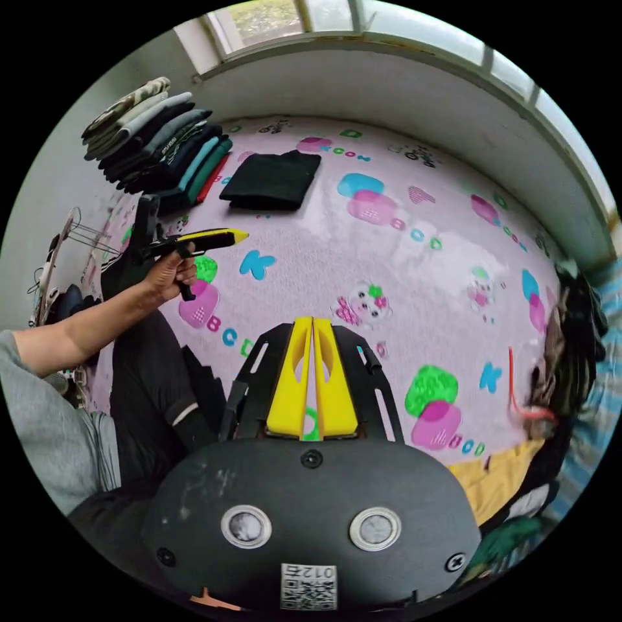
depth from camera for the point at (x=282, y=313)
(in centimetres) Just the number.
54.7

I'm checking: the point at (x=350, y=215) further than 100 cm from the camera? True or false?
false

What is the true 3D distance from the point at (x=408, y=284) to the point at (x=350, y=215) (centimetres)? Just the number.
31.1

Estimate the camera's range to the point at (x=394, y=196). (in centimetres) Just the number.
57.7

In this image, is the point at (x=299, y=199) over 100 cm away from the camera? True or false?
false

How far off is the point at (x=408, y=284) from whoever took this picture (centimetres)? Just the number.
52.0

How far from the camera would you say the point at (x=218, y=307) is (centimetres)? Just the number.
57.5

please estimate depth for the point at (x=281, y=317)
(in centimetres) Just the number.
54.3

